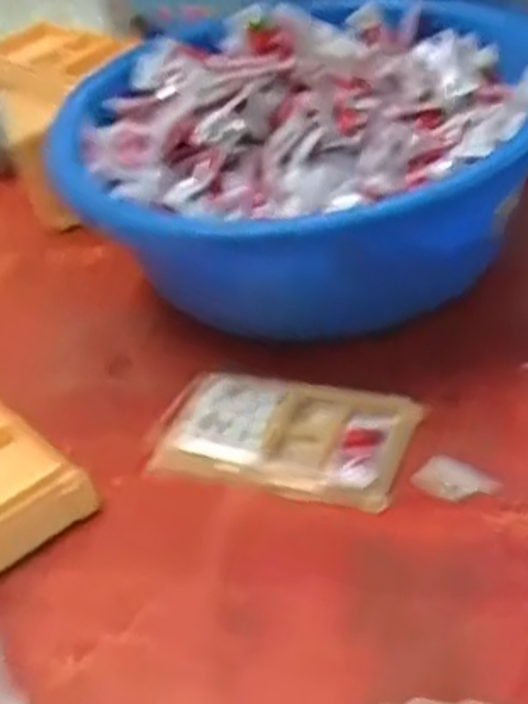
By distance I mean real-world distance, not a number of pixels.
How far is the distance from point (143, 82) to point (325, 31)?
135mm

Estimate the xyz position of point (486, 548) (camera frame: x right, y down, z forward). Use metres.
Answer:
(0.109, 0.096, 0.477)

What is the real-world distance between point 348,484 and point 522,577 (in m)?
0.11

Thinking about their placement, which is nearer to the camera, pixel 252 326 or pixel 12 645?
pixel 12 645

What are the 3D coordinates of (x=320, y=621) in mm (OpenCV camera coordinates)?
(27, 128, 467)

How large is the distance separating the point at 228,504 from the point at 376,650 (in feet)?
0.40

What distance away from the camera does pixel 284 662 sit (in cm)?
45.2

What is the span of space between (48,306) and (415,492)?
31.8 cm

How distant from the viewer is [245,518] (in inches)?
20.60

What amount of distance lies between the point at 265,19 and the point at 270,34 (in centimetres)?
1.3

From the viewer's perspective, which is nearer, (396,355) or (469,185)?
(469,185)

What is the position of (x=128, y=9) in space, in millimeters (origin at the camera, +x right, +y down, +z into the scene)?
(-107, -273, 850)

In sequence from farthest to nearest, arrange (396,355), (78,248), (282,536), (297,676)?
(78,248) → (396,355) → (282,536) → (297,676)

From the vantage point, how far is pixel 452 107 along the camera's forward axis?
27.22 inches

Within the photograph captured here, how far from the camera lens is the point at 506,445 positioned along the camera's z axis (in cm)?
54.2

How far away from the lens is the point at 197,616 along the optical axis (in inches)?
19.06

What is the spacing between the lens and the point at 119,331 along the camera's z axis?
2.173 ft

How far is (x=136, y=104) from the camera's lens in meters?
0.72

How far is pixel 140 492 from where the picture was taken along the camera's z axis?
0.55m

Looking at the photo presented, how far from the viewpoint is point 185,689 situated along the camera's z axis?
0.45 metres

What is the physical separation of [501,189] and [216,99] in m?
0.23

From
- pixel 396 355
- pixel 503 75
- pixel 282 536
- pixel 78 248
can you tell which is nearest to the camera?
pixel 282 536
